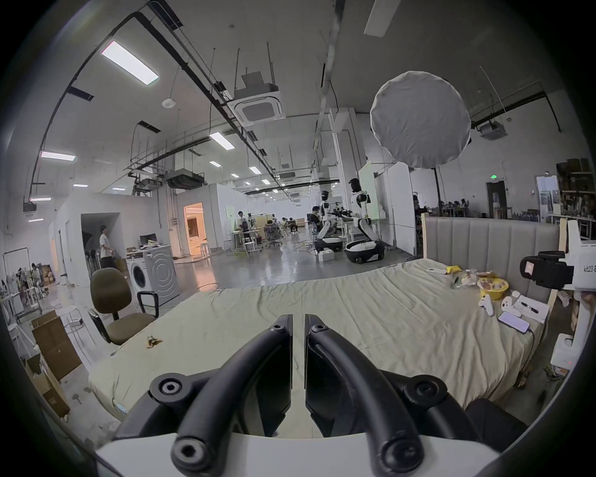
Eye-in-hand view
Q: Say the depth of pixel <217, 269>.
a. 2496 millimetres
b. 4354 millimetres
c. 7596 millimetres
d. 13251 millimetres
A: b.
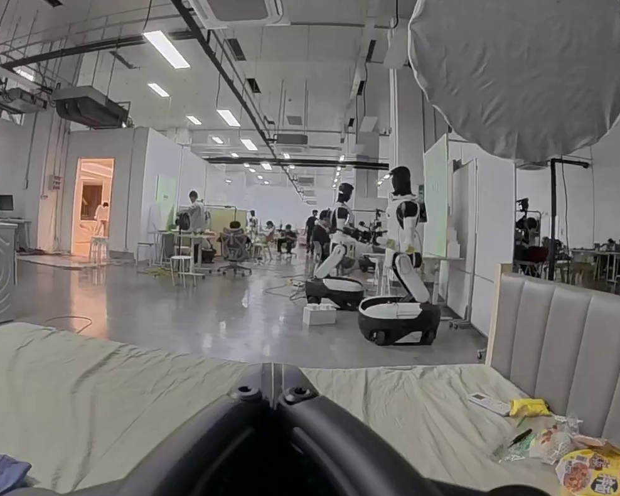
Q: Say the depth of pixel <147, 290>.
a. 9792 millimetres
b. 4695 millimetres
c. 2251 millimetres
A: b.
